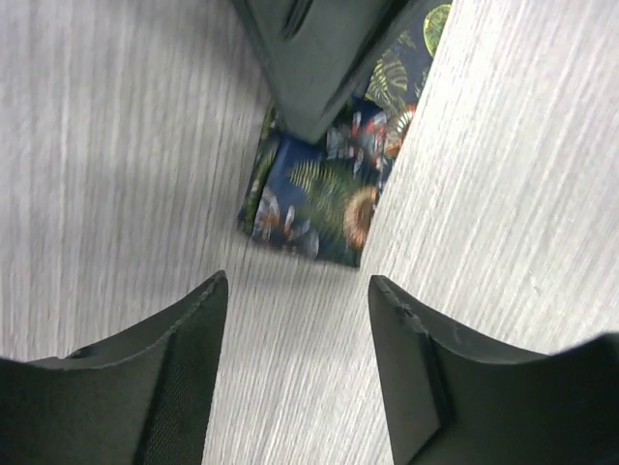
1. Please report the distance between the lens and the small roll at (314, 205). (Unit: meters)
0.127 metres
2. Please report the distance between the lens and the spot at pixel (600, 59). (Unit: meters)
0.153 metres
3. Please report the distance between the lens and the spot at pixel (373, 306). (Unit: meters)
0.142 metres
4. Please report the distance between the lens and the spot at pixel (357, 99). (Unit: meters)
0.125 metres
